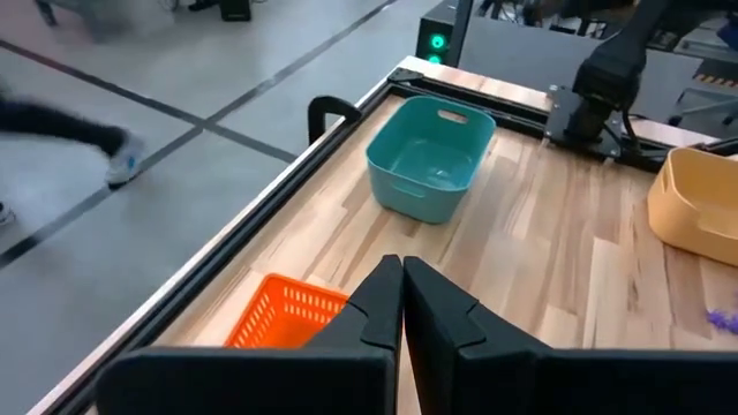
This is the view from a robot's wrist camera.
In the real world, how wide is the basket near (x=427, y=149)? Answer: 6.3 inches.
